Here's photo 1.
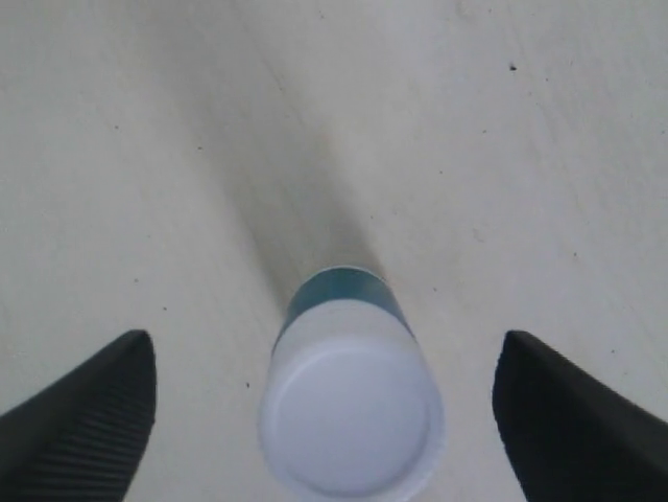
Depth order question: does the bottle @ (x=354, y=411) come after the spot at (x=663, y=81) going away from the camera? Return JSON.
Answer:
{"value": false}
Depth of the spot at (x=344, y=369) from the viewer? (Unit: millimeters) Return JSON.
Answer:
{"value_mm": 96}
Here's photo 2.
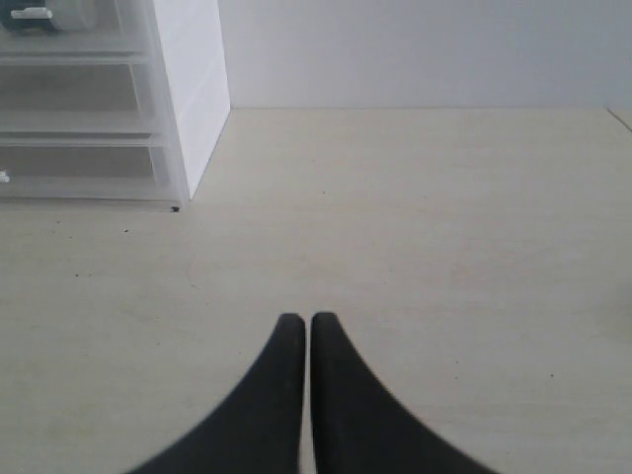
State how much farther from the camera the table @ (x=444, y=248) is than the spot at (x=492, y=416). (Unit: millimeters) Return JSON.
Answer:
{"value_mm": 130}
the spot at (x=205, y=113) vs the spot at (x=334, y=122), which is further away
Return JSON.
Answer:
{"value": "spot at (x=334, y=122)"}
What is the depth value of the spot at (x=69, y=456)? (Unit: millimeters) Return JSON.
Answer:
{"value_mm": 278}
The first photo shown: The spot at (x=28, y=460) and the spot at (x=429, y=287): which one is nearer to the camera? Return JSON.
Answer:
{"value": "spot at (x=28, y=460)"}
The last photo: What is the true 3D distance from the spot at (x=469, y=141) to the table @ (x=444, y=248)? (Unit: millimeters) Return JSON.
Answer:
{"value_mm": 212}
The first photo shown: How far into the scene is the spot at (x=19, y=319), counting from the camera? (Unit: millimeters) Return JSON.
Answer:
{"value_mm": 174}
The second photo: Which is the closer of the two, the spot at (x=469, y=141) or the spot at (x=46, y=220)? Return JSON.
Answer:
{"value": "spot at (x=46, y=220)"}
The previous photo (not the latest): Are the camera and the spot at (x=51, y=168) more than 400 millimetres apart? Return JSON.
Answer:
{"value": false}
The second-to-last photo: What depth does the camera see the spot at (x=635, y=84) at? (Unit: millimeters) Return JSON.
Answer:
{"value_mm": 163}
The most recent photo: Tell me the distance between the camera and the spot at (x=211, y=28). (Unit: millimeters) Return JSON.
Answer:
{"value_mm": 567}
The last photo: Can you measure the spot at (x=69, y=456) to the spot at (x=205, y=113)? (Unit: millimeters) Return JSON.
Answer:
{"value_mm": 367}
